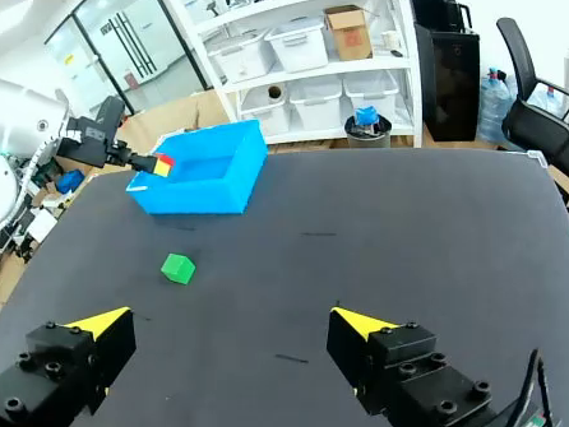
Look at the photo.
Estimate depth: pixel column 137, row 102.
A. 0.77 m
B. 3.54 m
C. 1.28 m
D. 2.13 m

B. 3.54 m

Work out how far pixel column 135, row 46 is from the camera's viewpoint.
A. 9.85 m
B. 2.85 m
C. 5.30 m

B. 2.85 m

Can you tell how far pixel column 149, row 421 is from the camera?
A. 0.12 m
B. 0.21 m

B. 0.21 m

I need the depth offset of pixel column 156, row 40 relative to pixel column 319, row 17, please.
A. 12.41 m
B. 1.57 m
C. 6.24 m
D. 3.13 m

B. 1.57 m

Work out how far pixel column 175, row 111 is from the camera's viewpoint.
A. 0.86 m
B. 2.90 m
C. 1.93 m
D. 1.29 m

B. 2.90 m

